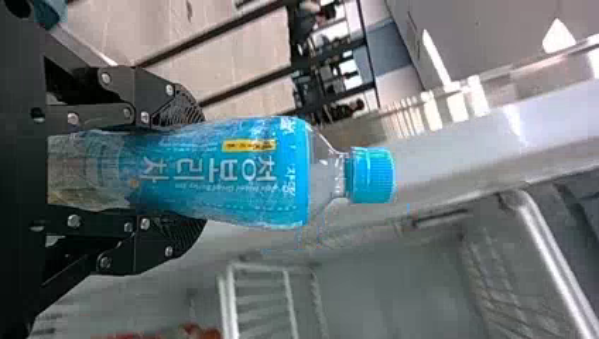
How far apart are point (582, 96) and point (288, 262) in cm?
39.5

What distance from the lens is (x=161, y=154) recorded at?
13.2 centimetres

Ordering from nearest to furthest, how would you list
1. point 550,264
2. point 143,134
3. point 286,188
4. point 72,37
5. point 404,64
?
point 286,188, point 143,134, point 550,264, point 72,37, point 404,64

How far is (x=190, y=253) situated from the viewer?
30.6cm

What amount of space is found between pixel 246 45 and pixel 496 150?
7.948 ft

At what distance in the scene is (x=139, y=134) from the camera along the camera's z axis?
0.14 metres

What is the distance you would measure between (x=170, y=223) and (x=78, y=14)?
1.11 meters

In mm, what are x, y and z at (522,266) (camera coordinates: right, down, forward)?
(215, 97, 301)

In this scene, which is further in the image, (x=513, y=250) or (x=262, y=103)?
(x=262, y=103)

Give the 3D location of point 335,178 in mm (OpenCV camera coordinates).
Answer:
(13, 4, 131)

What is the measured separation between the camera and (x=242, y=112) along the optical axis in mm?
1972

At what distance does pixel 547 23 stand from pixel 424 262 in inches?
103.99

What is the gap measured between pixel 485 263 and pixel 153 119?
1.537 ft

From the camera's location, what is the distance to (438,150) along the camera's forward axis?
0.773 ft

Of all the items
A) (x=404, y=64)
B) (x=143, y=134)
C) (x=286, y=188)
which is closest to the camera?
(x=286, y=188)

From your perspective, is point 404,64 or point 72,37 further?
point 404,64

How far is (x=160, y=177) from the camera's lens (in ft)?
0.43

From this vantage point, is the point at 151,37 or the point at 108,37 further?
the point at 151,37

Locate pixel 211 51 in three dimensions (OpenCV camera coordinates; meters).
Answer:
(-0.534, -0.670, 1.754)

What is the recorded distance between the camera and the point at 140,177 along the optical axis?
5.31 inches

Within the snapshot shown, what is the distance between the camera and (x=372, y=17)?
6040mm

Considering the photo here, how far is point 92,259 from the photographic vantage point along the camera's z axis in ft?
0.35

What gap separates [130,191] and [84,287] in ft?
1.14
